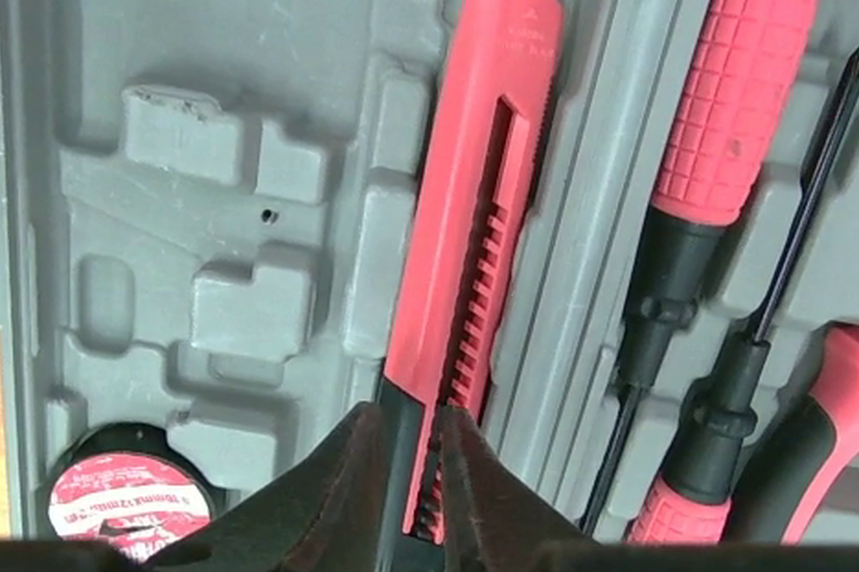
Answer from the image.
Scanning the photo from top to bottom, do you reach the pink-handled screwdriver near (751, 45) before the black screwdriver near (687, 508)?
yes
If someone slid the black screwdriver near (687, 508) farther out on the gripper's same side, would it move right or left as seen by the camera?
right
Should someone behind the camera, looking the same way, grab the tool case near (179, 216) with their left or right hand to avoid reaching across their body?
left
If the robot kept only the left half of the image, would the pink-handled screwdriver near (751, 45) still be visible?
no
